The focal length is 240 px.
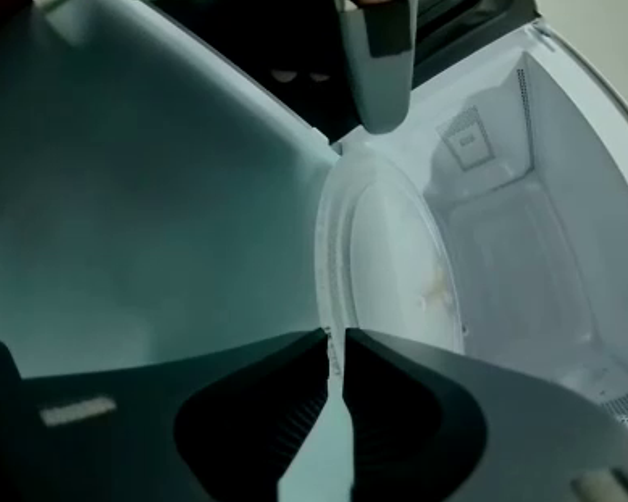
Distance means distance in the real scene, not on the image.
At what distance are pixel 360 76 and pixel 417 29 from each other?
12.1 centimetres

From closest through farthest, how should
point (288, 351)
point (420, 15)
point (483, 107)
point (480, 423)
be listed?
point (480, 423) < point (288, 351) < point (420, 15) < point (483, 107)

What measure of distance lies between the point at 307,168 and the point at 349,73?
139 mm

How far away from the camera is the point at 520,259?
31.2cm

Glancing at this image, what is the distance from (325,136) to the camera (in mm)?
242

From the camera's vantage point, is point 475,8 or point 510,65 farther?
point 510,65

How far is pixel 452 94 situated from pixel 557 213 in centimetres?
27.1

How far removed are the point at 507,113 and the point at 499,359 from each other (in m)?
0.36

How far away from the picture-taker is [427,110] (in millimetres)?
194

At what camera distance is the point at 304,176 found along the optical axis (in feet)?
0.74

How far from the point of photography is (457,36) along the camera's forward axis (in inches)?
5.03

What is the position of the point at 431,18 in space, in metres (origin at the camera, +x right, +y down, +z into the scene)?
(0.090, -0.179, 0.125)

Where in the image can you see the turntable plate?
[386,251]

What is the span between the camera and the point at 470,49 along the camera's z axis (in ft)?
0.44

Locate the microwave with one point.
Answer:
(588, 242)

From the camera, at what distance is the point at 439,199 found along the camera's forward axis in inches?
14.12

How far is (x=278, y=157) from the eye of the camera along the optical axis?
0.20 m

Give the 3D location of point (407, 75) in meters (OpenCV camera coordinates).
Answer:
(0.043, -0.082, 0.091)

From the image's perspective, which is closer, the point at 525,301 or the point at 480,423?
the point at 480,423
